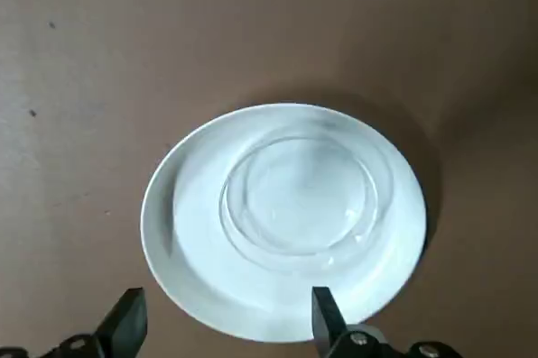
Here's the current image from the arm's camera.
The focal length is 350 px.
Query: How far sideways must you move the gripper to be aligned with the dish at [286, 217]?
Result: Best guess: 3.3cm to the right.
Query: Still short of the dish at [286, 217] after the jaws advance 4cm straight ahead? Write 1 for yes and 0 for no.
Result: 1
